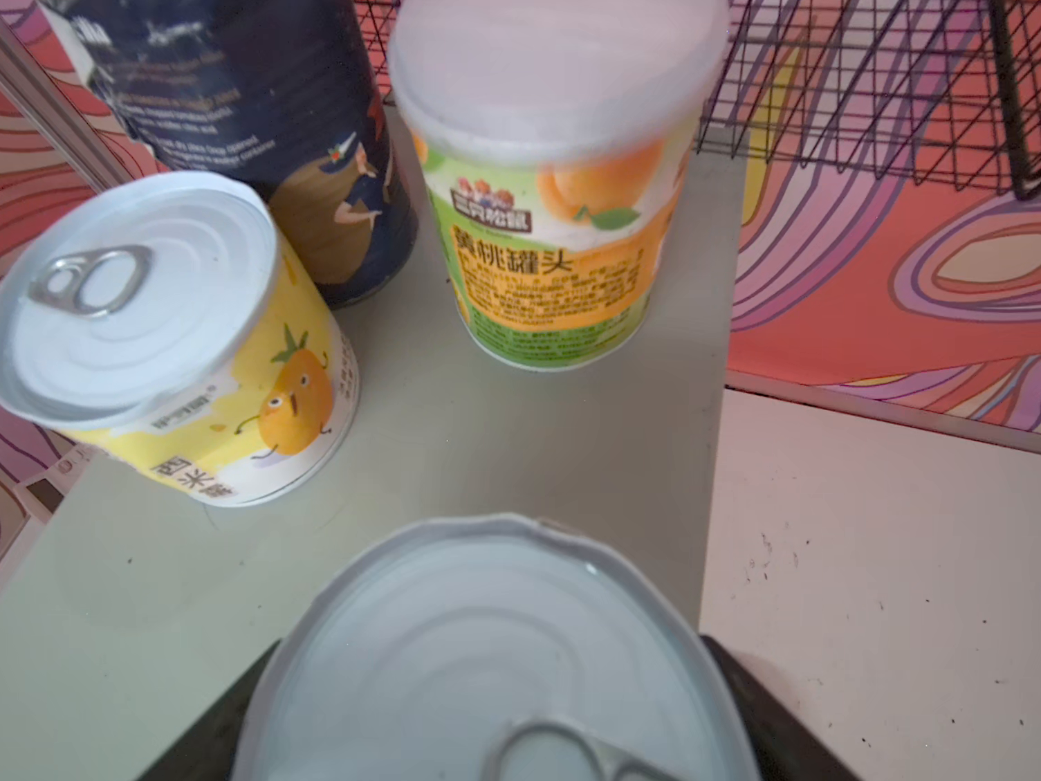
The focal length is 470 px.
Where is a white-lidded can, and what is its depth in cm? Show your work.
Pixel: (163, 342)
Endpoints: (124, 460), (251, 189)
Apparent size = sqrt((251 - 124)^2 + (460 - 189)^2) = 299 px
Actual size: about 7.4 cm
Depth = focal length * actual size / apparent size = 470 * 7.4 / 299 = 11.6 cm
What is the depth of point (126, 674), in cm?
13.7
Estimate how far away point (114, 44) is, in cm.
10.4
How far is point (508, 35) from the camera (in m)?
0.101
